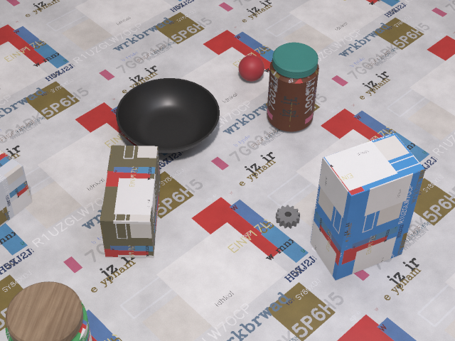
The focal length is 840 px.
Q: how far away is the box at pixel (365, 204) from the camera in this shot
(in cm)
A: 95.2 centimeters
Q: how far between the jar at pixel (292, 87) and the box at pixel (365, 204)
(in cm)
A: 25.9 centimeters
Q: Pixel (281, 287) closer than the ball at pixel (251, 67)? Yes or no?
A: Yes
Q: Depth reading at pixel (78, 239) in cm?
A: 108.6 centimeters
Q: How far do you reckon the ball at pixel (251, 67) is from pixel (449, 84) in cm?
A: 30.9 centimeters
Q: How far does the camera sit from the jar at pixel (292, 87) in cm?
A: 115.0 centimeters
